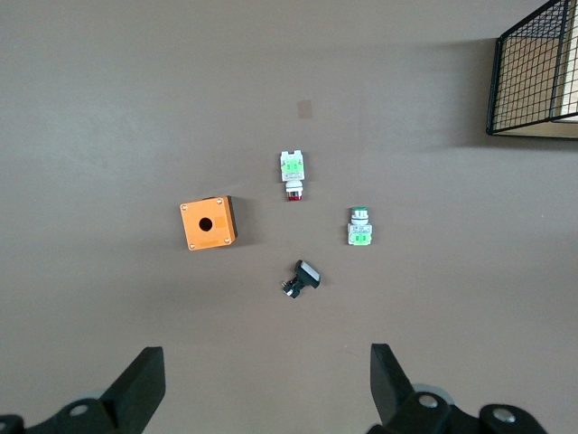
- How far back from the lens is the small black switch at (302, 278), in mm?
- 601 mm
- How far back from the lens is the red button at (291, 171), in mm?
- 583 mm
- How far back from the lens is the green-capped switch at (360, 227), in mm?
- 592 mm
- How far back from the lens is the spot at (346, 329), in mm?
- 643 mm
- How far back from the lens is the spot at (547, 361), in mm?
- 643 mm
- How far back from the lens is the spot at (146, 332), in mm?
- 652 mm
